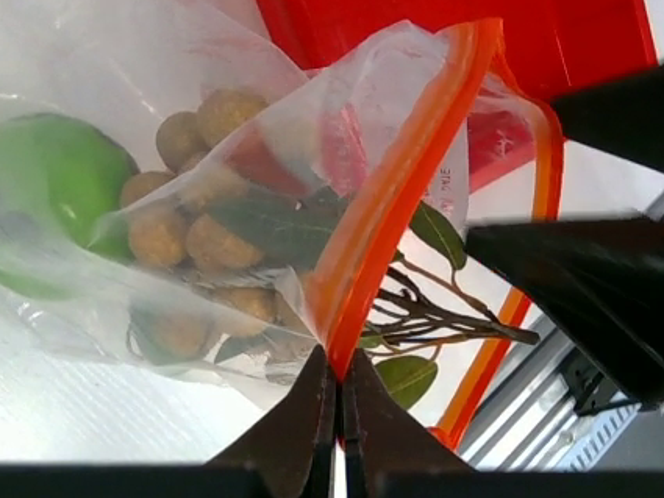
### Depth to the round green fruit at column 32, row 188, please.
Somewhere near 34 cm.

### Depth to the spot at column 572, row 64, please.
Somewhere near 53 cm.

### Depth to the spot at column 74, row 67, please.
Somewhere near 37 cm.

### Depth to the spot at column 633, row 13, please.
Somewhere near 47 cm.

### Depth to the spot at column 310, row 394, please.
Somewhere near 11 cm.

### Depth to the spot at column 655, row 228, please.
Somewhere near 15 cm.

